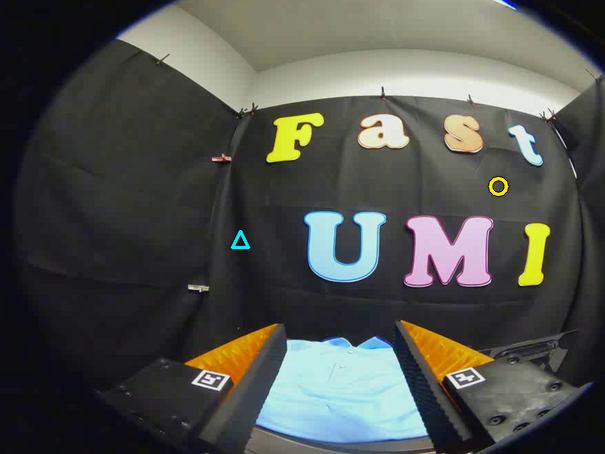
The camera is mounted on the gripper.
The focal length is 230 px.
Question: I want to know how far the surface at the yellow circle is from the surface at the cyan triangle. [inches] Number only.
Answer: 47.9

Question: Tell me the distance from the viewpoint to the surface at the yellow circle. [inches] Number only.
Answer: 27.1

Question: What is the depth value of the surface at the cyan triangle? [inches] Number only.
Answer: 41.4

